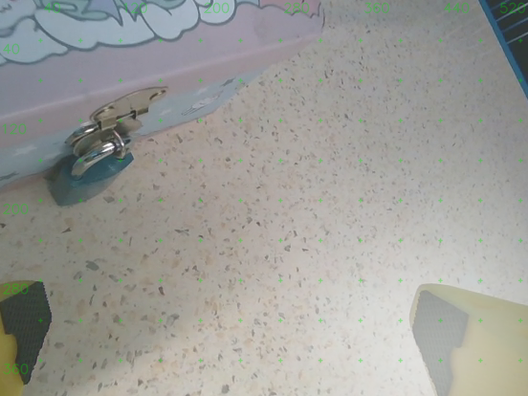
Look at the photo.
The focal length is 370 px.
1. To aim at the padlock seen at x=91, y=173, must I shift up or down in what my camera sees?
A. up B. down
A. up
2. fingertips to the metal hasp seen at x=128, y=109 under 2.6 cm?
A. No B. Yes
A. No
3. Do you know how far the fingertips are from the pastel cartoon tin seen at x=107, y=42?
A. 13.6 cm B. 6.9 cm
B. 6.9 cm
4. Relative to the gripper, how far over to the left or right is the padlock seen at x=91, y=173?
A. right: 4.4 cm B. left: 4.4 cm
B. left: 4.4 cm
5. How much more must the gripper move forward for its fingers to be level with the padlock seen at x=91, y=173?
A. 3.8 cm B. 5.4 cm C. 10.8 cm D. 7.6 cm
A. 3.8 cm
